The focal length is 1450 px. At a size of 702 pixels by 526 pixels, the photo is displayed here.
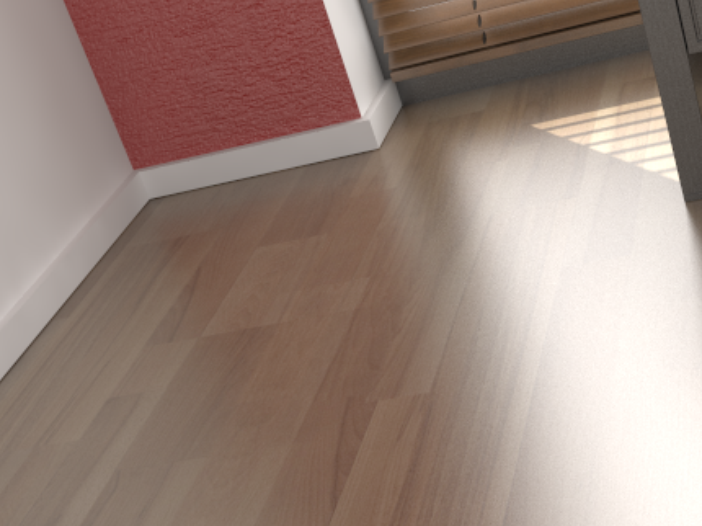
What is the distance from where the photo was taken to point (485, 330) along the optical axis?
77.6 inches

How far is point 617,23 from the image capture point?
2.76m

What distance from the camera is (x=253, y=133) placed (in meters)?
2.86

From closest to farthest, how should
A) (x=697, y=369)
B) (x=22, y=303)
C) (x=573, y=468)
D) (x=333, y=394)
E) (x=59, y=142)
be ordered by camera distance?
(x=573, y=468) → (x=697, y=369) → (x=333, y=394) → (x=22, y=303) → (x=59, y=142)

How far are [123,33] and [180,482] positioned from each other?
1.23 meters

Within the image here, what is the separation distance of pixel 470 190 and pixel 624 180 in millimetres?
284

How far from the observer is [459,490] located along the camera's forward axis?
163cm

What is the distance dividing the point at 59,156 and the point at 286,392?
3.02ft

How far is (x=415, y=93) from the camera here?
2973mm

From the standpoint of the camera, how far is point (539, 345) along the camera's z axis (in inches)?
74.2

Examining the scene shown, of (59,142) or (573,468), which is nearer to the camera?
(573,468)

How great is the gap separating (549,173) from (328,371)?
613mm

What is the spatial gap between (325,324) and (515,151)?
0.59 m

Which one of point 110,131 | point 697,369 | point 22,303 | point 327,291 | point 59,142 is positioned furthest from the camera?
point 110,131

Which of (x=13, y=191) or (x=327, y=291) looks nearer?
(x=327, y=291)

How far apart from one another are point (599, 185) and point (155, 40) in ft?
3.21

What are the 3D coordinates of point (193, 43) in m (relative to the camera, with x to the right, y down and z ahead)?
(-0.30, -0.42, 2.81)

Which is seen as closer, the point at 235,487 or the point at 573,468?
the point at 573,468

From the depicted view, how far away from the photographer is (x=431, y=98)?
2.97 m

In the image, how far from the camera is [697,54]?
2.19 m

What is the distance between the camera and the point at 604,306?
1.93 metres

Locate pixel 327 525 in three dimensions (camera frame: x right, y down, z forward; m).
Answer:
(-0.03, 0.30, 1.66)

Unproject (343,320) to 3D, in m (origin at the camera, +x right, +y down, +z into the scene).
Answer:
(-0.01, 0.09, 2.15)
